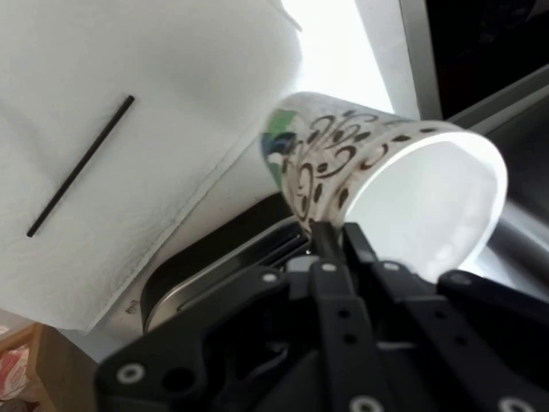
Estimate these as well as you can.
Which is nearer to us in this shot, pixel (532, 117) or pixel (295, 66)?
pixel (295, 66)
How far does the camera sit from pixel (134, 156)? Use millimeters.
278
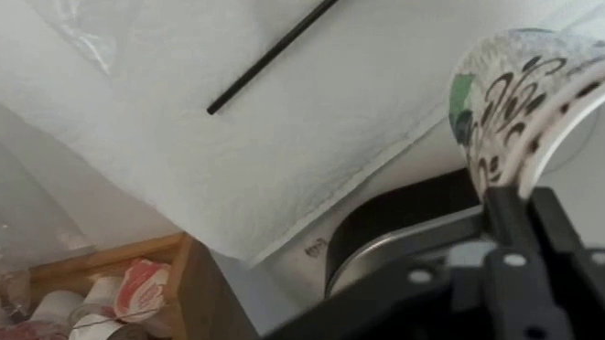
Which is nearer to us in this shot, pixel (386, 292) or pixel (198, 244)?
pixel (386, 292)
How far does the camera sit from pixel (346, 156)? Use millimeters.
347
